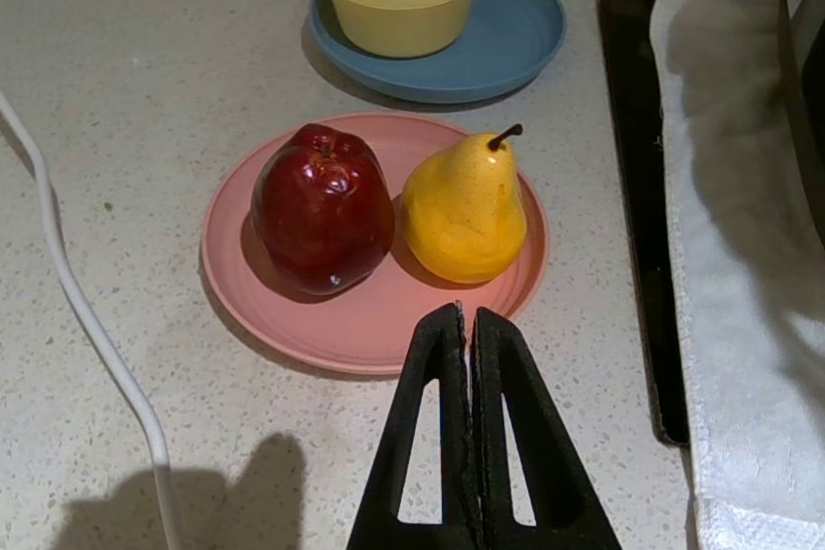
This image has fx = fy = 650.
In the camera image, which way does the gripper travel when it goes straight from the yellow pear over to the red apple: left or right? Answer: left
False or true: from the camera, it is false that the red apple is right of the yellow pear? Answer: true
